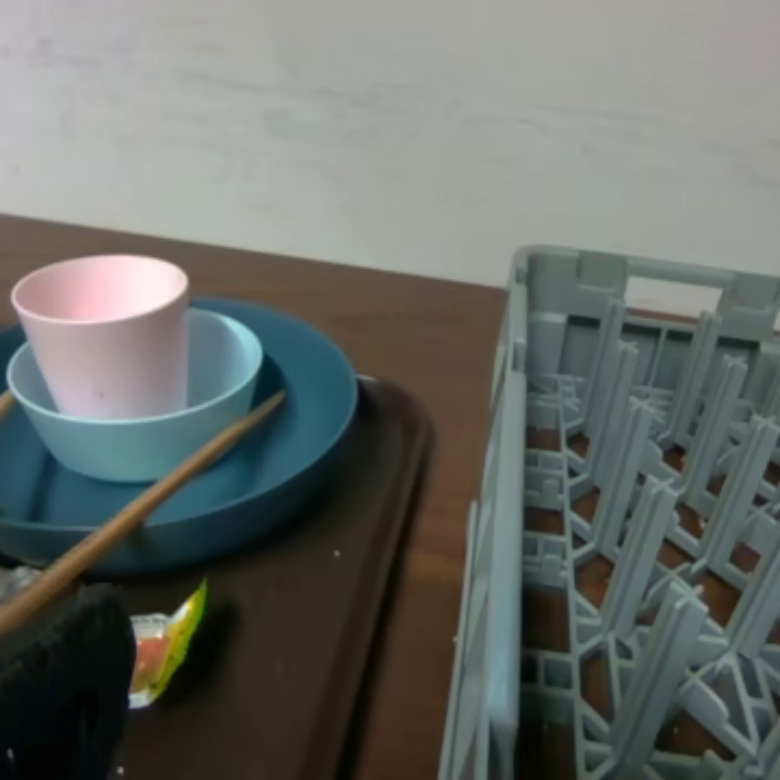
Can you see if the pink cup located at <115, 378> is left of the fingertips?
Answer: yes
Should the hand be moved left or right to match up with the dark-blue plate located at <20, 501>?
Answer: It's left for the dark-blue plate located at <20, 501>.
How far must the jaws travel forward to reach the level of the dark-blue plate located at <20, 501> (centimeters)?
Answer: About 19.9 cm along the axis.
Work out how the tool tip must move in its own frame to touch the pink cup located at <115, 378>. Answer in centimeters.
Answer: It's 15.8 cm left, 5.6 cm down and 21.5 cm forward.
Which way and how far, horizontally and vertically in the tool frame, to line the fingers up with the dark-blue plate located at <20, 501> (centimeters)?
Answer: Go 20.7 cm left and 11.2 cm down.
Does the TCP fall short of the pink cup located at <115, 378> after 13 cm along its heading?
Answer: yes
